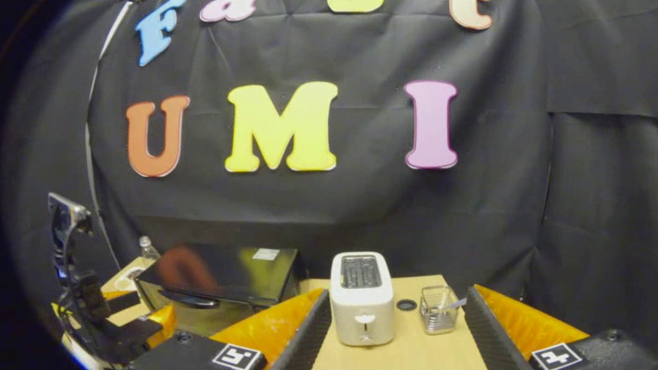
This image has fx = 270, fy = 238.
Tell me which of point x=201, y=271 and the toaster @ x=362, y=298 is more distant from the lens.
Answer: Point x=201, y=271.
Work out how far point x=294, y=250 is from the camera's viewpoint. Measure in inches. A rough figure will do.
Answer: 25 inches.
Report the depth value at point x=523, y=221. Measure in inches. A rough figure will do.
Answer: 28 inches.
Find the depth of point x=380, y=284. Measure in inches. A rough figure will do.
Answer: 18 inches.
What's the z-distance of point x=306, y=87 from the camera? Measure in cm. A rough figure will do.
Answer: 76 centimeters.
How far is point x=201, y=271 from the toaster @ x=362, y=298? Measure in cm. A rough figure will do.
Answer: 35 centimeters.
